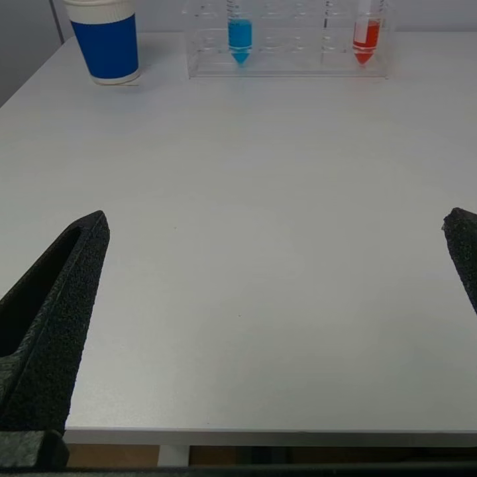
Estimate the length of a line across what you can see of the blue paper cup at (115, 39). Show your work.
Physical size ≈ 6.3 cm
Edge pixels: (79, 43), (136, 38)
Size in pixels = sqrt((136 - 79)^2 + (43 - 38)^2) = 57 px
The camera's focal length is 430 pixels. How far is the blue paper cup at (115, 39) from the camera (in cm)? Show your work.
Distance = focal length * physical size / size in pixels = 430 * 6.3 / 57 = 47.5 cm
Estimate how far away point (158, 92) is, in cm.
49.5
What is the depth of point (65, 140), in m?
0.416
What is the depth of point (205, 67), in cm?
53.9
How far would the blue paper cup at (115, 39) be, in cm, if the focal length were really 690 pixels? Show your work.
Distance = focal length * physical size / size in pixels = 690 * 6.3 / 57 = 76.3 cm
